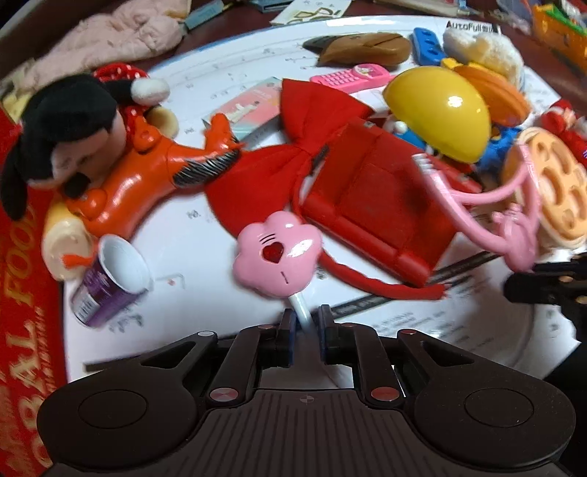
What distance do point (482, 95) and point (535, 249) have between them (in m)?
0.142

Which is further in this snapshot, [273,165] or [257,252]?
[273,165]

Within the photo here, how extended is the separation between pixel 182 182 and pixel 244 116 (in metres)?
0.085

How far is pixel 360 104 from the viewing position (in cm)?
22.3

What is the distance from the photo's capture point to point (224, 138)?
0.198 metres

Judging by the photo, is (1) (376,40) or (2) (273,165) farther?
(1) (376,40)

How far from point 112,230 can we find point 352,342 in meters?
0.185

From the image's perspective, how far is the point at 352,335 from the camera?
100 mm

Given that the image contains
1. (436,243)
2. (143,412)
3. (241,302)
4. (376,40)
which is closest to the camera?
(143,412)

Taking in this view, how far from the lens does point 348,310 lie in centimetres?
17.2

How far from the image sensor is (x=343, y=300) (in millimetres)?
175

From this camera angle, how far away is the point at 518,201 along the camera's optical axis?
147 millimetres

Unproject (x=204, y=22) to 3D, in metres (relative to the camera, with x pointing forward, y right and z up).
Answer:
(0.538, -0.285, 0.640)

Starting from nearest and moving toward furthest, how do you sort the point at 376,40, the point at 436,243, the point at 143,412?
the point at 143,412
the point at 436,243
the point at 376,40

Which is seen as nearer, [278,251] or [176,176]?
[278,251]

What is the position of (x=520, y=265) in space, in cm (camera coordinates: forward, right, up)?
(12.8, 13.0, -1.1)

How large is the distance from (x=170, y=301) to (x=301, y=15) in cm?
57.0

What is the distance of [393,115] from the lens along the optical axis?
0.183m

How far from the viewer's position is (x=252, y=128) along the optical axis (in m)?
0.218

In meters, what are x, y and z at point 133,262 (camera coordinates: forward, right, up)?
(0.179, -0.131, -0.011)

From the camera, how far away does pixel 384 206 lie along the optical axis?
0.164 meters

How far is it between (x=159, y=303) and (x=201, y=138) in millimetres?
165

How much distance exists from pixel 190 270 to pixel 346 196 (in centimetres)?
12.2
